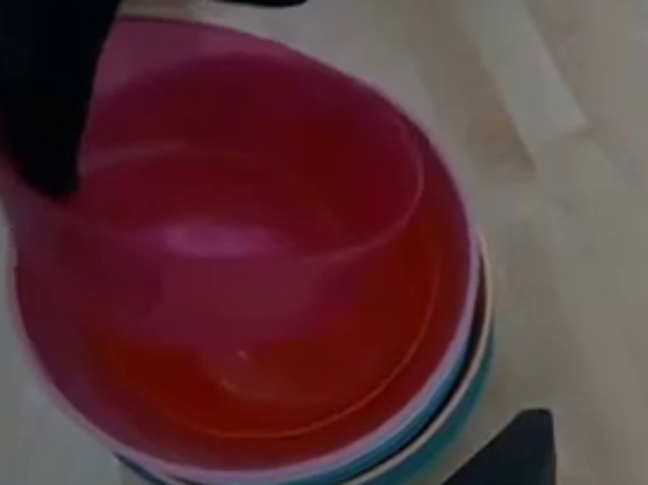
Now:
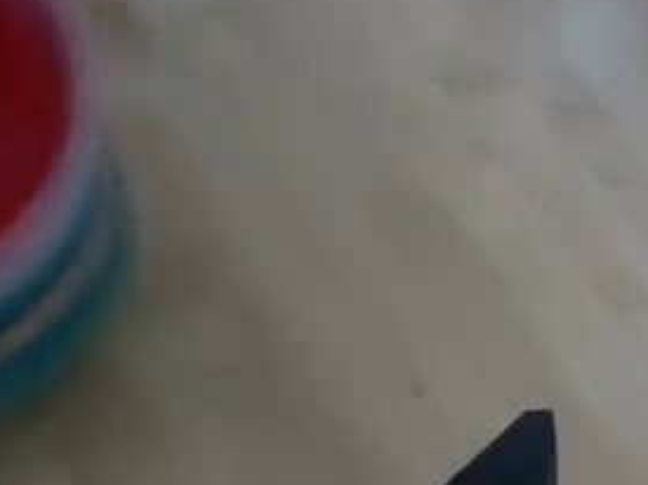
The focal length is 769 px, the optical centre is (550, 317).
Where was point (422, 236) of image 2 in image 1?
out of view
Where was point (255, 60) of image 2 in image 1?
[619, 187]
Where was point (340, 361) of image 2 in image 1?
out of view
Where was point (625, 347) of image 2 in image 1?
out of view
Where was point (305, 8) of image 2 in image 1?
out of view
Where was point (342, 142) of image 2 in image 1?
out of view
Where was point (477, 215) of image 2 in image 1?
out of view
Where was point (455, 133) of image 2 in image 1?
out of view
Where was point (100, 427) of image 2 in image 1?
out of view
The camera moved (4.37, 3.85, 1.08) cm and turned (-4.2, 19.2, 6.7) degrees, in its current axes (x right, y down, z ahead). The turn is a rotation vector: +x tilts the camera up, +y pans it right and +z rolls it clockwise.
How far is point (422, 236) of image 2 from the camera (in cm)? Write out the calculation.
Match in image 1: out of view, so can't triangulate
Depth by eye ≈ 41.0 cm
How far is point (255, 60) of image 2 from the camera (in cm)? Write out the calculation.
Match in image 1: (619, 187)
Lens distortion: small
With the camera's turn undone = (619, 187) rotated by (4.2, -19.2, -6.7) degrees = (337, 131)
Parallax in x = 337 − 255 = 82 px
Pixels from centre = 337 − 550 = -213 px
Depth = (focal length × move right − pixels from centre × move ahead) ÷ parallax = (769 × 4.37 − (-213) × 1.08) ÷ 82 = (3360.53 − (-230.04)) ÷ 82 = 3590.57 ÷ 82 = 43.8 cm
